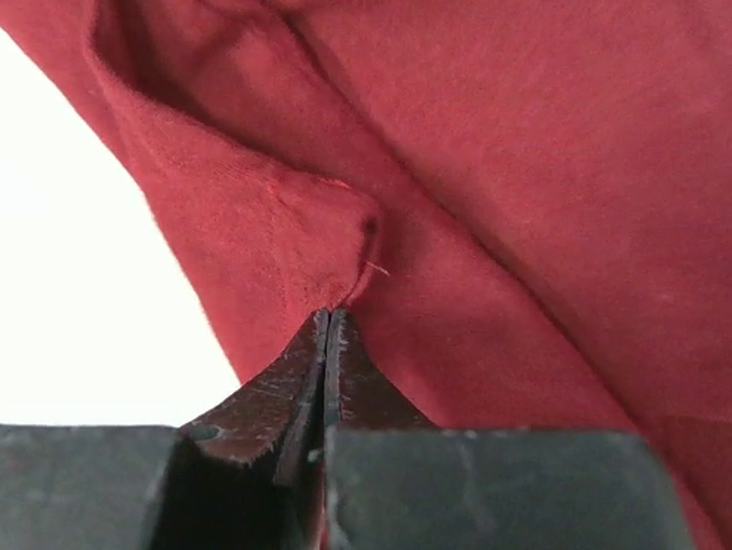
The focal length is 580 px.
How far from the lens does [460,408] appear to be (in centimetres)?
16.6

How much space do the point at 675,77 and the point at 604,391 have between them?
0.08 meters

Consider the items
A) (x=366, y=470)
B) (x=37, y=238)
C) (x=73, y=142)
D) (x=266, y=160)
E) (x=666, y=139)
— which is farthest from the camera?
(x=37, y=238)

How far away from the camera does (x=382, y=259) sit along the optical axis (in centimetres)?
15.6

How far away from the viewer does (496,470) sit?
33 millimetres

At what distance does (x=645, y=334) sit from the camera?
149mm

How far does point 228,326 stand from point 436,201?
76 millimetres

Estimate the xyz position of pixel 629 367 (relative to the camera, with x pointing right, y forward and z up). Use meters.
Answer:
(0.069, 0.155, -0.024)

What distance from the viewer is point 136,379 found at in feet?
0.77

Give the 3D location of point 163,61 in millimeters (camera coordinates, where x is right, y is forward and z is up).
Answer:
(-55, 153, 58)

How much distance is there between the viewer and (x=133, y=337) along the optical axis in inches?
8.86

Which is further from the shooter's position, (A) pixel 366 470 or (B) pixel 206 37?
(B) pixel 206 37

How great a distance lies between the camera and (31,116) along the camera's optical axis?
20.0cm

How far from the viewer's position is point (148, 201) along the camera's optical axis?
0.17 m

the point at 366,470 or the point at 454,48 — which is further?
the point at 454,48

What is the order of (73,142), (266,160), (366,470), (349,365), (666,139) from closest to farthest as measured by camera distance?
1. (366,470)
2. (349,365)
3. (666,139)
4. (266,160)
5. (73,142)

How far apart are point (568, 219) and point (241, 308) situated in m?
0.10

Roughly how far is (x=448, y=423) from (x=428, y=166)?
0.238ft

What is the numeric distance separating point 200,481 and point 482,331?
125 millimetres

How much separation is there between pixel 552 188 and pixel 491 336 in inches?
1.65

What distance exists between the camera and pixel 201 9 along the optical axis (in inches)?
5.70

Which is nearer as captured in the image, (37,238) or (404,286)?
(404,286)

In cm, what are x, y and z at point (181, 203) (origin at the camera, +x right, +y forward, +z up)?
(-5.3, 16.5, 2.1)
